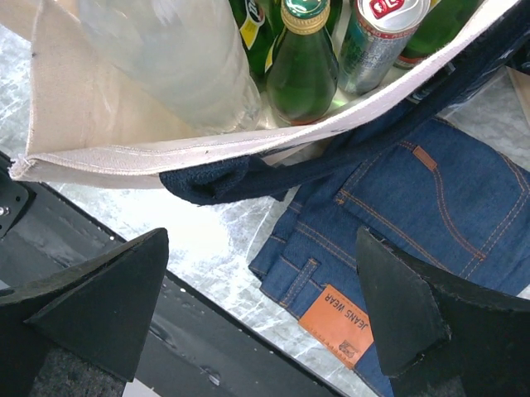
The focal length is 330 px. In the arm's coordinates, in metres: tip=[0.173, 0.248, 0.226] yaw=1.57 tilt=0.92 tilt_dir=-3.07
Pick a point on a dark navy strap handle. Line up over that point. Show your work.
Dark navy strap handle: pixel (224, 178)
Going straight down, the gripper lands at: (286, 223)
Error right in the picture: about -0.012 m
Error up in the picture: about 0.026 m
Picture right, in the arm's axes = (cos(yaw), sin(yaw)) = (cos(1.57), sin(1.57)) = (0.001, 1.000)
Picture up, in the arm's axes = (-sin(yaw), cos(yaw)) = (-1.000, 0.001)
Move = error right * picture right + error up * picture up = -0.012 * (0.001, 1.000) + 0.026 * (-1.000, 0.001) = (-0.026, -0.012) m
New position = tip + move = (0.173, 0.248) + (-0.026, -0.012) = (0.147, 0.236) m
Distance to move = sqrt((-0.026)^2 + (-0.012)^2) = 0.029 m
Already lined up (within 0.02 m)? 0.029 >= 0.02, so no
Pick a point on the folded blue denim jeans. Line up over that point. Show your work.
Folded blue denim jeans: pixel (414, 198)
Going straight down, the gripper lands at: (286, 223)
Error right in the picture: about 0.130 m
Error up in the picture: about 0.025 m
Picture right, in the arm's axes = (cos(yaw), sin(yaw)) = (cos(1.57), sin(1.57)) = (0.001, 1.000)
Picture up, in the arm's axes = (-sin(yaw), cos(yaw)) = (-1.000, 0.001)
Move = error right * picture right + error up * picture up = 0.130 * (0.001, 1.000) + 0.025 * (-1.000, 0.001) = (-0.025, 0.130) m
New position = tip + move = (0.173, 0.248) + (-0.025, 0.130) = (0.148, 0.378) m
Distance to move = sqrt((-0.025)^2 + 0.130^2) = 0.132 m
Already lined up (within 0.02 m)? 0.132 >= 0.02, so no
